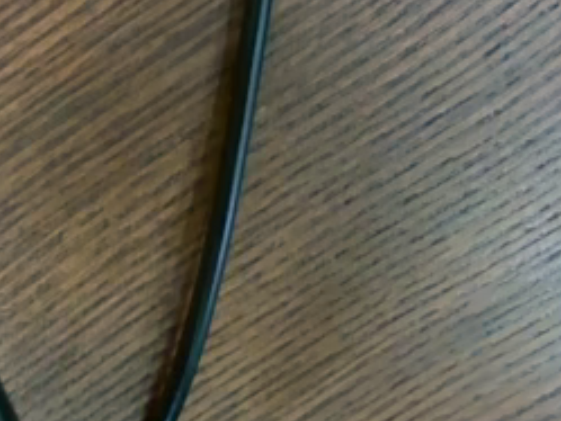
If I'm looking through this camera, how far away is point 125,246?
A: 101 millimeters B: 195 millimeters C: 52 millimeters D: 379 millimeters
A
How far is point 34,255 to point 366,205?
A: 102 millimeters B: 48 millimeters
B
Give me the range from the camera to point 309,178.
A: 199 millimeters B: 106 millimeters
B
distance camera point 273,309
A: 213 millimeters B: 109 millimeters C: 420 millimeters
B
What's the range from the camera to point 34,255?
A: 97 millimeters B: 210 millimeters C: 21 millimeters D: 45 millimeters
A
